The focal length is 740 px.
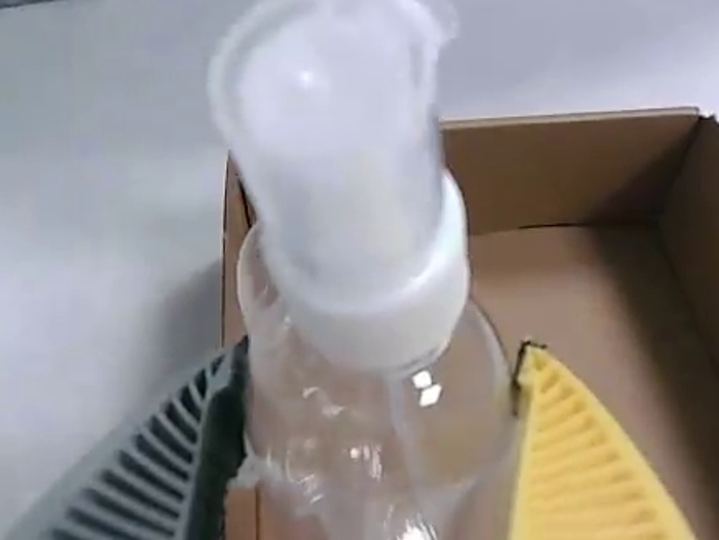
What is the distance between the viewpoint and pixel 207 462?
0.10 metres

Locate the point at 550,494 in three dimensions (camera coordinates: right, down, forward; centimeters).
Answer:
(2.4, 2.8, 9.5)

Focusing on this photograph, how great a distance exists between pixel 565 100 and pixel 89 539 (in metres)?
0.31

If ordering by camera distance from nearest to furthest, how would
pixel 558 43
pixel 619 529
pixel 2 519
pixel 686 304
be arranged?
pixel 619 529 → pixel 2 519 → pixel 686 304 → pixel 558 43

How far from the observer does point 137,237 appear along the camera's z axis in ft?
0.95

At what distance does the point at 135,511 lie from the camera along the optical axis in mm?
91

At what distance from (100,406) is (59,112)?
0.16 m

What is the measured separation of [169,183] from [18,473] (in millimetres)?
130

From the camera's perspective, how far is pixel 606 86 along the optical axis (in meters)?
0.35

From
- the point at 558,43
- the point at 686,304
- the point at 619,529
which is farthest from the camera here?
the point at 558,43

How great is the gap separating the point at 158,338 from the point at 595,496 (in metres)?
0.19

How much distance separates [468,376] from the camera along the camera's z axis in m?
0.11

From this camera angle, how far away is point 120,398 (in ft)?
0.81

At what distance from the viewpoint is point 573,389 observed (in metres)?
0.11

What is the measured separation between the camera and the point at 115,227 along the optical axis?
29.2 cm

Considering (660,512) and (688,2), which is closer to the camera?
(660,512)

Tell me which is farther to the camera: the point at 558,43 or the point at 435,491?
the point at 558,43

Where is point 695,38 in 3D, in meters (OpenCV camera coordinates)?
(0.168, -0.116, 0.377)

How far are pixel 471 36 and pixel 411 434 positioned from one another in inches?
12.44

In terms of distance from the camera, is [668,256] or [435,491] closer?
[435,491]

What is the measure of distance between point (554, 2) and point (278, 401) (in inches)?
13.86

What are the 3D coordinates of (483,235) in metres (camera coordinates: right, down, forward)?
(0.051, -0.014, 0.306)

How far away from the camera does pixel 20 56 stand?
1.223 feet
